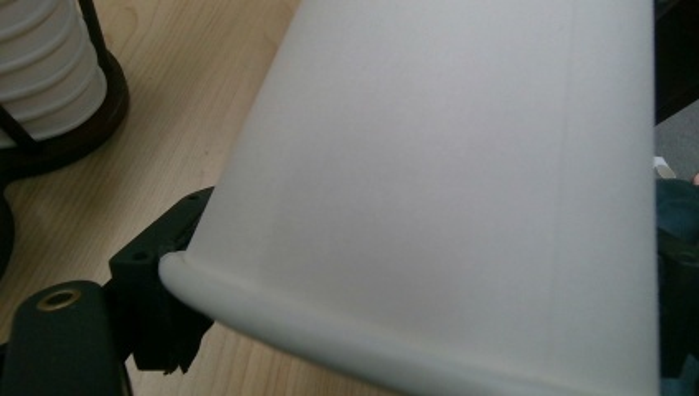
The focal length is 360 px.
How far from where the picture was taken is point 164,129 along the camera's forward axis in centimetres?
21.7

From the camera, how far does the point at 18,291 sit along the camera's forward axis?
15.8 cm

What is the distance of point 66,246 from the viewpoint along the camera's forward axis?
17.2 centimetres

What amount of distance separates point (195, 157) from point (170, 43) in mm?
100

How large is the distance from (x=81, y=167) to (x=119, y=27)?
0.12 m

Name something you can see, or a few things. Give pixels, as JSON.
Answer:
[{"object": "cup", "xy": [427, 180]}]

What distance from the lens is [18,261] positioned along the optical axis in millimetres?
164

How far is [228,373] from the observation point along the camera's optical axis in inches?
6.41

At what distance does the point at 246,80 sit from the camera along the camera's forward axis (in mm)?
252

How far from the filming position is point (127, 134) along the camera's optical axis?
0.21 meters

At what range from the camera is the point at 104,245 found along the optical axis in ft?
0.58

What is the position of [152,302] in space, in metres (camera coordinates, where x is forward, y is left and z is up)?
(0.064, 0.035, -0.019)

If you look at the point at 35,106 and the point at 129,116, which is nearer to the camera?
the point at 35,106

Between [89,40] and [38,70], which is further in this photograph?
[89,40]

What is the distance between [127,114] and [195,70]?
0.06 metres

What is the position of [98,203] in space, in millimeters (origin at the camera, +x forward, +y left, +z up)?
(185, 131, -3)

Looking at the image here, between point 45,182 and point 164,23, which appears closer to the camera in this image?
point 45,182
